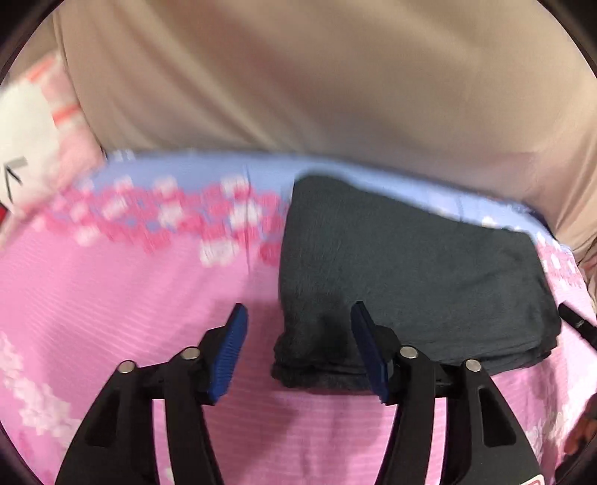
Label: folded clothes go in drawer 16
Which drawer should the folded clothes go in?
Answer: Drawer 16
Depth comparison between the pink bed sheet at pixel (130,297) and the point at (249,202): which is farther?
Answer: The point at (249,202).
How far is the dark grey pants at pixel (411,280) located from the pink bed sheet at pixel (130,297) in centimeters?
Answer: 22.4 centimetres.
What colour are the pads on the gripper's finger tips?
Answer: The pads on the finger tips are blue.
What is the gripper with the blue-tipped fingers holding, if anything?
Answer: Nothing, its fingers are apart
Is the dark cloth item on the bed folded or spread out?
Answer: The dark cloth item is folded.
